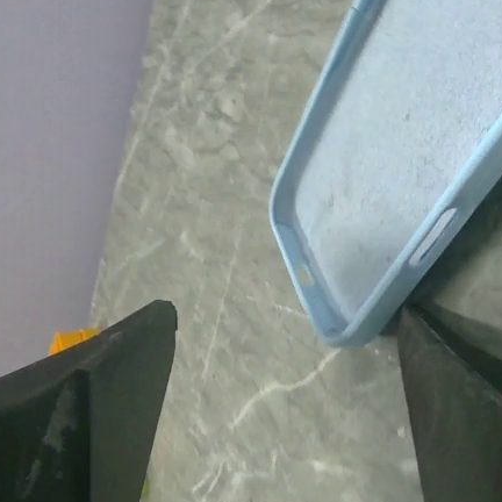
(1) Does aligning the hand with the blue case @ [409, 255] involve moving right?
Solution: Yes.
